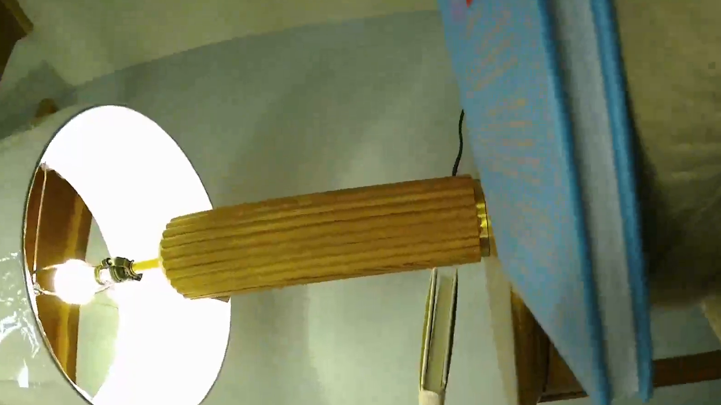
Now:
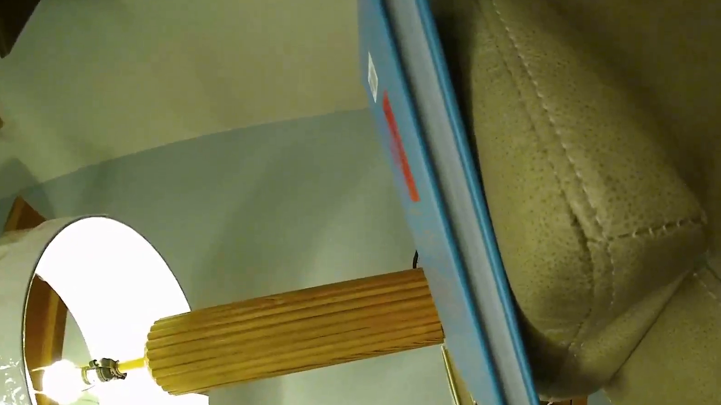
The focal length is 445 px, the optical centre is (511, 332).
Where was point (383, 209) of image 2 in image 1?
[424, 119]
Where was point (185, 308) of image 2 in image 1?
[206, 207]
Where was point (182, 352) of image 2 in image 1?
[198, 252]
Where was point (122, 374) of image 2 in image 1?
[138, 274]
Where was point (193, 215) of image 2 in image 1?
[226, 118]
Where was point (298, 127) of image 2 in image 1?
[339, 29]
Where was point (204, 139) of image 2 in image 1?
[240, 40]
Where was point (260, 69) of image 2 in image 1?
out of view
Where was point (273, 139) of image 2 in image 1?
[312, 41]
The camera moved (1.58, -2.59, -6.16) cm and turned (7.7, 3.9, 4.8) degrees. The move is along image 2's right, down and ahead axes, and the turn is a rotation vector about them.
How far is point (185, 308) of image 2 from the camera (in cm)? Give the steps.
Match in image 1: (206, 207)
Lens distortion: too large to triangulate
Depth by eye: about 77.1 cm
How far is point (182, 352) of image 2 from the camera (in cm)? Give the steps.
Match in image 1: (198, 252)
Lens distortion: too large to triangulate
Depth by eye: about 56.5 cm
